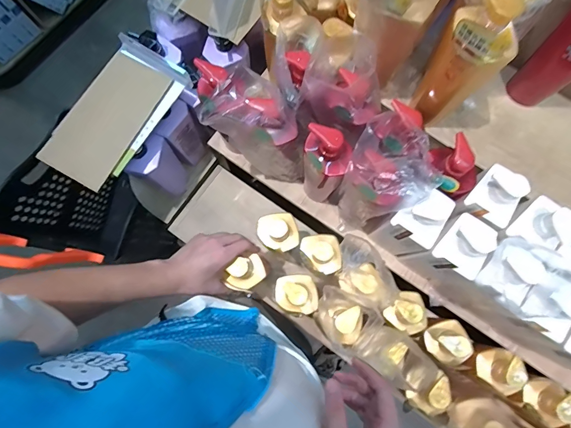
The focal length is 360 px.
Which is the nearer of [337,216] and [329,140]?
[329,140]

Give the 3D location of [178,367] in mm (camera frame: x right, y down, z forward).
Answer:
(-87, 125, 295)

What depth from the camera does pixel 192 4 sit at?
2.312 feet

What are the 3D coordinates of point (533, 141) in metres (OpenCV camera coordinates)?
(0.424, -0.125, 0.622)

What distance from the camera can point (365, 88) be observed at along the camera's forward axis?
516 mm

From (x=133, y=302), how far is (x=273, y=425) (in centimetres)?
28.9

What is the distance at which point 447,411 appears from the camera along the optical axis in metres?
0.60

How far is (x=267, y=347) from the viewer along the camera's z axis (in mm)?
450

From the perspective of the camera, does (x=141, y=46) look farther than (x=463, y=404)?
Yes

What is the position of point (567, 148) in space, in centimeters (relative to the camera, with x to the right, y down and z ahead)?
(48.1, -11.2, 62.0)

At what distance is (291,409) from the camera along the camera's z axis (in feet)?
1.26

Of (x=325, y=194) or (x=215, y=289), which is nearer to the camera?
(x=215, y=289)

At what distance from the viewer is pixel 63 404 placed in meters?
0.21

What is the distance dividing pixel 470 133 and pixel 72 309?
67.2 centimetres

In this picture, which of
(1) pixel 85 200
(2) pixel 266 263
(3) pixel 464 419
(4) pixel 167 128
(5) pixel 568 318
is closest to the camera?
(5) pixel 568 318

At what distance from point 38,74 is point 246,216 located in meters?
1.67

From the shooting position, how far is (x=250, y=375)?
349 millimetres

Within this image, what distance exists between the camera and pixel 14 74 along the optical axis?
1.75 meters

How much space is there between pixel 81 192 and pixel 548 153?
1.38m

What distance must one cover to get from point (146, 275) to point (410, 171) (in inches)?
15.78

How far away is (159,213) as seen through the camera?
89.6 cm

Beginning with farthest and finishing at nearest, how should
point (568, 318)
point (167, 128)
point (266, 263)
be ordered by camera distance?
1. point (266, 263)
2. point (167, 128)
3. point (568, 318)

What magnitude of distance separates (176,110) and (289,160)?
0.813 ft
